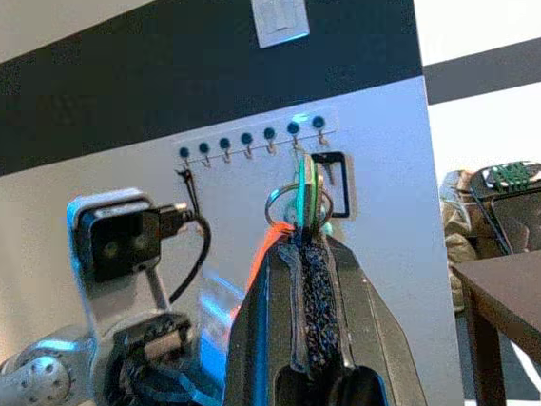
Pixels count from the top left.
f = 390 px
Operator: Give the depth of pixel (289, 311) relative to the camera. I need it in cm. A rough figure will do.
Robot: approx. 8 cm
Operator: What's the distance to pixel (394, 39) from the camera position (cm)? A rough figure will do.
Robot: approx. 55 cm
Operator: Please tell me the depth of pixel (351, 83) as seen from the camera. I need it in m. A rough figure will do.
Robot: approx. 0.58 m
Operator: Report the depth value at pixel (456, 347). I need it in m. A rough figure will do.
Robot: approx. 0.62 m
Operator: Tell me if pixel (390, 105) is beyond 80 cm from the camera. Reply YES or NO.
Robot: NO
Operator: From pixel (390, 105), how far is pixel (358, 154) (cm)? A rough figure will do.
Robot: approx. 8 cm
